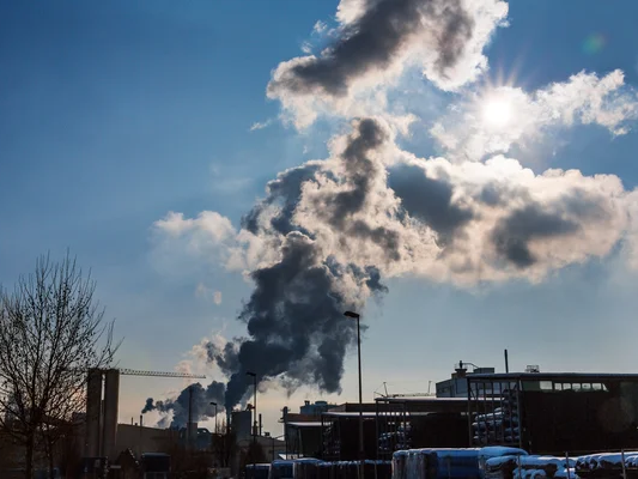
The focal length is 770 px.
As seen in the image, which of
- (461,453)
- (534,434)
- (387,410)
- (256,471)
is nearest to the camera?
(461,453)

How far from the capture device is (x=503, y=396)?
133 feet

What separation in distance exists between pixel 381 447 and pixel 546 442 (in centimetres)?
1683

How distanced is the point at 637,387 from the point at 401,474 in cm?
2184

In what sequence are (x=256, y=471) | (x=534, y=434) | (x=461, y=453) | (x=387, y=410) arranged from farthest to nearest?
(x=256, y=471)
(x=387, y=410)
(x=534, y=434)
(x=461, y=453)

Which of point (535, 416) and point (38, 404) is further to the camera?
point (535, 416)

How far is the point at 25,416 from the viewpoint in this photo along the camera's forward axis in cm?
2596

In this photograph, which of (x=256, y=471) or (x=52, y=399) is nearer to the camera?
(x=52, y=399)

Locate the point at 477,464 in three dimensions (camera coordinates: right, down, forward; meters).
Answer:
(4.82, 6.85, 23.37)

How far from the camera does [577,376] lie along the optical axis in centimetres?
4088

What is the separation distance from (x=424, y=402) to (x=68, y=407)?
28.7 meters

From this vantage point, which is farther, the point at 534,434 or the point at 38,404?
the point at 534,434

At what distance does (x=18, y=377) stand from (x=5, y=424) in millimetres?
1641

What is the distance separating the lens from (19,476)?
7844cm

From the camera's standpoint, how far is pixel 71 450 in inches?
3011

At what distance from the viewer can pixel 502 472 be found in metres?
21.5

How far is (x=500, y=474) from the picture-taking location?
70.6 feet

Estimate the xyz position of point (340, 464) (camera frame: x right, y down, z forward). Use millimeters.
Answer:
(1361, 14150, 48340)

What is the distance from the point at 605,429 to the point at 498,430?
18.2ft

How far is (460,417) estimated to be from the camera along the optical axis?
49.7 m

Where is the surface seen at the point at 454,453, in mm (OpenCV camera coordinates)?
(4214, 6653, 23859)

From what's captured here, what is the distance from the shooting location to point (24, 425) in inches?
948

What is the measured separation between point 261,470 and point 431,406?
18718mm
